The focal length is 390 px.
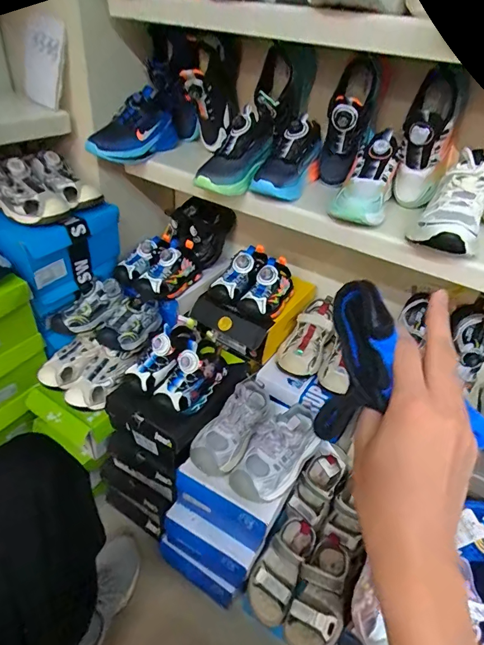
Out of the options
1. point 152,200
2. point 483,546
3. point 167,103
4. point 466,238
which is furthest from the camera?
point 152,200

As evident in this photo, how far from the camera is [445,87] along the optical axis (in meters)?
0.602

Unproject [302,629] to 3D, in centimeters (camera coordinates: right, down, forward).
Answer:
(9.6, 49.2, 62.7)

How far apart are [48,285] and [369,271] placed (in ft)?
2.493

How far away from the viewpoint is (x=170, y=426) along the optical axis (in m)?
0.685

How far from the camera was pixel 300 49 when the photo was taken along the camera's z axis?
0.690m

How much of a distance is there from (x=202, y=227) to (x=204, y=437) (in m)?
0.497

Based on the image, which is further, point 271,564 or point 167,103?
point 167,103

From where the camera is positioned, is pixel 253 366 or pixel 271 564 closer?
pixel 271 564

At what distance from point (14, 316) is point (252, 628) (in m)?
0.810

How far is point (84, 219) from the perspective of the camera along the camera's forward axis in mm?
806

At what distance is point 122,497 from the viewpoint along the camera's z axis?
89.9 centimetres

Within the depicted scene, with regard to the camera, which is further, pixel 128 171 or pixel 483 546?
pixel 128 171

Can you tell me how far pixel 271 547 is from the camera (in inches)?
28.26

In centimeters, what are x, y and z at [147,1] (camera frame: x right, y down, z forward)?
(-17.5, -59.2, 72.2)

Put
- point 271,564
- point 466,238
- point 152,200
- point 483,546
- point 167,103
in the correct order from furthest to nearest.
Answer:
point 152,200
point 167,103
point 271,564
point 483,546
point 466,238

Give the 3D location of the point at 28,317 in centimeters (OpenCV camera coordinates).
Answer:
(-43.2, -1.1, 79.3)

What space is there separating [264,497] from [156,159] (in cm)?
71.2

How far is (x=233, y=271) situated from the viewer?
0.870 m

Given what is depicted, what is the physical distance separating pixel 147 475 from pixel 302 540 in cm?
32.5

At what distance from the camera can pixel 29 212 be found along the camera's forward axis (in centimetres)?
78.7

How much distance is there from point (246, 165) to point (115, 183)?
1.010 feet

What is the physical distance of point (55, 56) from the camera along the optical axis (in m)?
0.693
